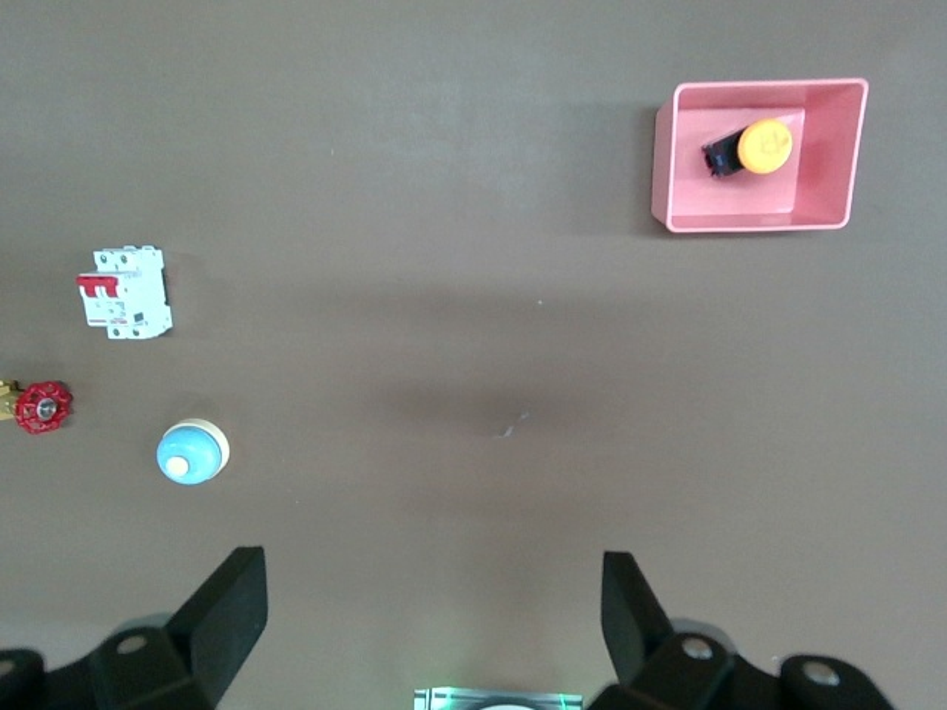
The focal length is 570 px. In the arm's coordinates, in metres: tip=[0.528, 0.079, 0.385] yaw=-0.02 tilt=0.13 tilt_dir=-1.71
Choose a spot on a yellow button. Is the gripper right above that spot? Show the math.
Yellow button: pixel (764, 147)
Going straight down, the gripper lands at: (467, 320)
Gap right in the image ~ 0.226 m
Gap up in the image ~ 0.145 m
Image right, in the arm's axes = (cos(yaw), sin(yaw)) = (cos(-0.02), sin(-0.02)) = (1.000, -0.020)
Image up, in the arm's axes = (-sin(yaw), cos(yaw)) = (0.020, 1.000)
Move = gap right * image right + gap up * image up = 0.226 * (1.000, -0.020) + 0.145 * (0.020, 1.000) = (0.229, 0.140) m
New position = tip + move = (0.528, 0.079) + (0.229, 0.140) = (0.757, 0.219) m
Distance to move = sqrt(0.229**2 + 0.140**2) = 0.268 m
Lined up (within 0.02 m)? 0.268 >= 0.02, so no
